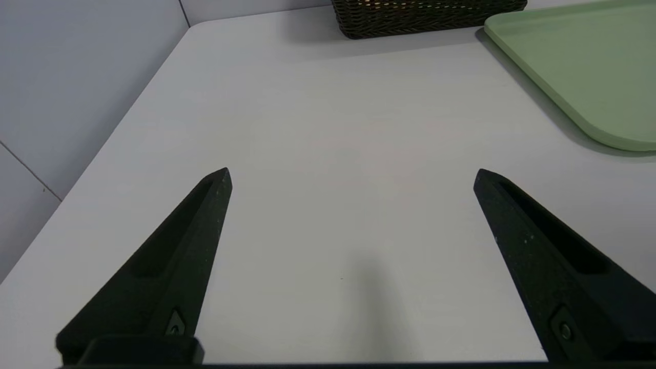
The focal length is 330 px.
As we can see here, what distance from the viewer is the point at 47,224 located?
0.256 metres

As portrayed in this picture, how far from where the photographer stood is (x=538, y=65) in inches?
13.22

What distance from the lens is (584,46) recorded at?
352mm

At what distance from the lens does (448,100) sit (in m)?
0.313

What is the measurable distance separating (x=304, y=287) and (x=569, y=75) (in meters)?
0.324

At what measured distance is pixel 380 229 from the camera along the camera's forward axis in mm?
217

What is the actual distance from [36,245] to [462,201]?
30.9 cm

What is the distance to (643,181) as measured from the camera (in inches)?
8.61

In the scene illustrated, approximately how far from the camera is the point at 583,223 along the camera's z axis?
20.1cm

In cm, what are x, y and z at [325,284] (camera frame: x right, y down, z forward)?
(-0.1, 5.7, 19.3)

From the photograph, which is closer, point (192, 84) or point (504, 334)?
point (504, 334)

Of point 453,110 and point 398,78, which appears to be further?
point 398,78

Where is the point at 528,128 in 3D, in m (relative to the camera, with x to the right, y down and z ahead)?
(0.166, -0.048, 0.271)

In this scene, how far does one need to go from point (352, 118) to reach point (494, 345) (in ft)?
0.702

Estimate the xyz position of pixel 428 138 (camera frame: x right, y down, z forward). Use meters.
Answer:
(0.085, -0.041, 0.277)

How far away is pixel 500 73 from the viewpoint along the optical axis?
1.105 ft

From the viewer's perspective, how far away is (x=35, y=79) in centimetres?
27.9

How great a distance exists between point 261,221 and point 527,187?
0.186 metres

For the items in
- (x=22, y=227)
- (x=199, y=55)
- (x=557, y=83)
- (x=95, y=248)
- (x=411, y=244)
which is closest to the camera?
(x=411, y=244)

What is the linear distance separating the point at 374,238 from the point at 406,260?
2.5cm

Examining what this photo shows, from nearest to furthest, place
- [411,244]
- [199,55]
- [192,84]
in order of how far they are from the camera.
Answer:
[411,244] → [192,84] → [199,55]

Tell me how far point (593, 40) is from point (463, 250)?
13.13 inches

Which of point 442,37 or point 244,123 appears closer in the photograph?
point 244,123
